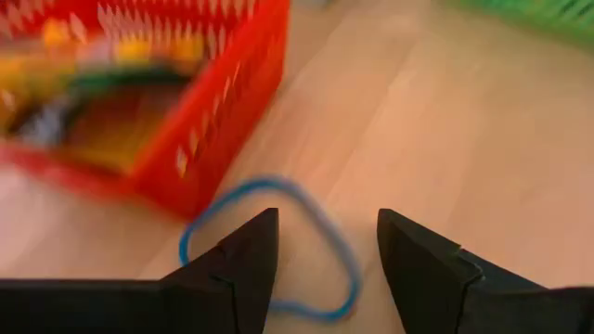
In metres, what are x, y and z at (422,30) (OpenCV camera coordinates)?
(0.072, -0.082, 0.175)

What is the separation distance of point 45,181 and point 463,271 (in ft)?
0.562

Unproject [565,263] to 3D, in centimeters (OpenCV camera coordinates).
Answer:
(9.2, 3.2, 10.3)

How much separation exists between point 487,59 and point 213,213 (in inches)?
6.27

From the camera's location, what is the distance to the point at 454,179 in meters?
0.123

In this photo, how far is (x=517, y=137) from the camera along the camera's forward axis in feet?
0.430

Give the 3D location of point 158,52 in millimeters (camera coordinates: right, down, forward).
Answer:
(-53, -44, 111)

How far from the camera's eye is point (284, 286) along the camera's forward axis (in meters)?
0.106

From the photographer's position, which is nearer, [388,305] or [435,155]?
[388,305]

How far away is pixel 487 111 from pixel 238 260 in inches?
5.28

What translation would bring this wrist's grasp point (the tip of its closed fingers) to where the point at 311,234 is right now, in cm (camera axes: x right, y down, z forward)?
(-0.6, 0.6, 0.6)

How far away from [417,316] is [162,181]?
2.98 inches

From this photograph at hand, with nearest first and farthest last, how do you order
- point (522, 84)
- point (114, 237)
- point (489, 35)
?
point (114, 237) → point (522, 84) → point (489, 35)

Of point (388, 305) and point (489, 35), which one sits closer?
point (388, 305)

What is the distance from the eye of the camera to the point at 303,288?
105 mm

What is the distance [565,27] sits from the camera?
0.153 metres

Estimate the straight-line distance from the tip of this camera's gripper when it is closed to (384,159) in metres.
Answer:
0.042

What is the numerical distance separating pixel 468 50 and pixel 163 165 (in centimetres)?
16.6

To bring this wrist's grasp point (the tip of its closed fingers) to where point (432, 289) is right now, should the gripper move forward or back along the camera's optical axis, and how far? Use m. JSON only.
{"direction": "back", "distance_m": 0.040}

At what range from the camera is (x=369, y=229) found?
0.114 meters

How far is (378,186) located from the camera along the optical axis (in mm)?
124

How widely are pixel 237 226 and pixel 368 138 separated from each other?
0.069 meters

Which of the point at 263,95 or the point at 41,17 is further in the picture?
the point at 41,17

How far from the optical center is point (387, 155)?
0.431 feet

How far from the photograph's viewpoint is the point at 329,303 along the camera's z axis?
10.2 centimetres

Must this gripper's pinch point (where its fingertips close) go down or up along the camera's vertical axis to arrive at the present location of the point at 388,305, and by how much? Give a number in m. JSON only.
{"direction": "down", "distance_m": 0.026}

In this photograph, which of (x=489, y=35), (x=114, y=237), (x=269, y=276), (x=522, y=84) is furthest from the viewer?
(x=489, y=35)
